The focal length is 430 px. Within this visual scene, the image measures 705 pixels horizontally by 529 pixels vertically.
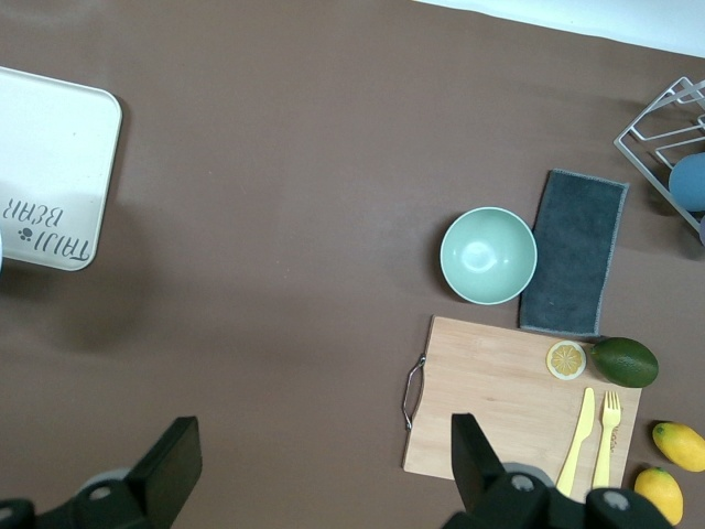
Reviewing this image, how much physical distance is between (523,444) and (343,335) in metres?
0.315

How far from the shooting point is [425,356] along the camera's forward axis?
2.056 ft

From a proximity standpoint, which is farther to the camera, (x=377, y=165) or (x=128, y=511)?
(x=377, y=165)

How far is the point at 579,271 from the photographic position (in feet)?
2.070

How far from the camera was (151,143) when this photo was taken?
0.617m

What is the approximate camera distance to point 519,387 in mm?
629

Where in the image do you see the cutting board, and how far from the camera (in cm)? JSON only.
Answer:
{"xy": [496, 402], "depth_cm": 62.9}

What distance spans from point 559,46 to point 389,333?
1.611 feet

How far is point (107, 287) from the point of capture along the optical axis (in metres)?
0.623

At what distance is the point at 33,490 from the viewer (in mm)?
633

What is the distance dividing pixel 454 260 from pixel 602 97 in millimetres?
329

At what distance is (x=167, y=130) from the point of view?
0.617 meters

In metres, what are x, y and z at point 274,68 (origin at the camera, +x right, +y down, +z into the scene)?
(-0.116, -0.287, 0.616)

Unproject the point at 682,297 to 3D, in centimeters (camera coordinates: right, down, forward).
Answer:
(49.5, 4.7, 63.8)

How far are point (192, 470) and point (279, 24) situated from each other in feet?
2.079

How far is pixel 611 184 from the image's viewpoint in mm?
624

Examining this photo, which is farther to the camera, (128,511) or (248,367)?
(248,367)
